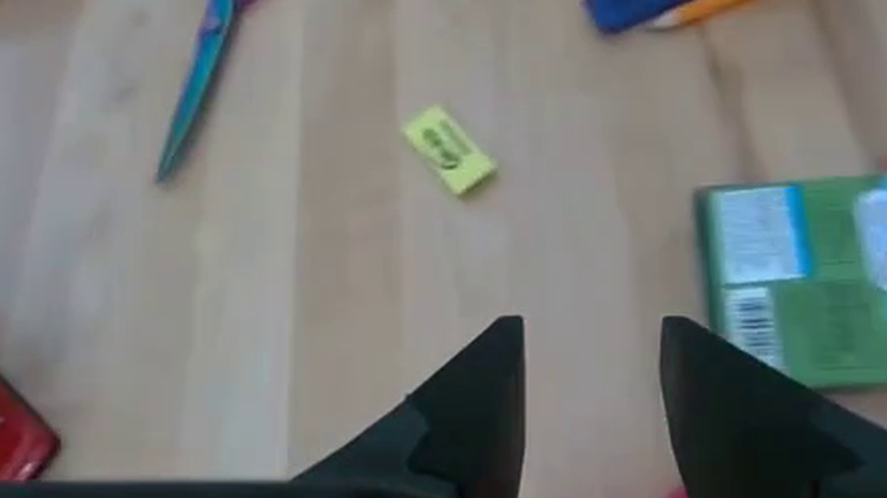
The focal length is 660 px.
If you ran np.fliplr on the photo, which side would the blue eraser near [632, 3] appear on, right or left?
left
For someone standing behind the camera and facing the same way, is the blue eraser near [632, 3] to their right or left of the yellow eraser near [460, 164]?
right
